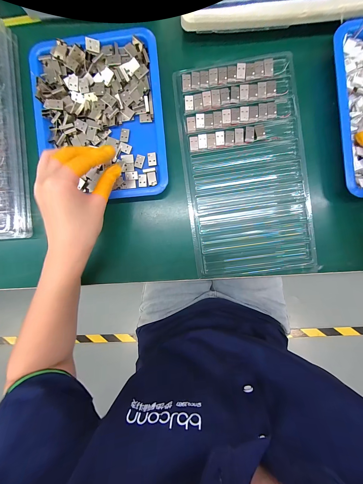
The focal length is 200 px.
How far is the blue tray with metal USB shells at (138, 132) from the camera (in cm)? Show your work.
Opposite edges: (113, 30), (114, 199)
True size ≈ 22.9 cm
Size in pixels = sqrt((114 - 113)^2 + (199 - 30)^2) = 169 px
Depth = focal length * true size / size in pixels = 200 * 22.9 / 169 = 27.1 cm
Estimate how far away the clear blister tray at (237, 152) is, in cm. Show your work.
Opposite edges: (231, 61), (258, 275)
True size ≈ 30.1 cm
Size in pixels = sqrt((258 - 231)^2 + (275 - 61)^2) = 216 px
Depth = focal length * true size / size in pixels = 200 * 30.1 / 216 = 27.9 cm
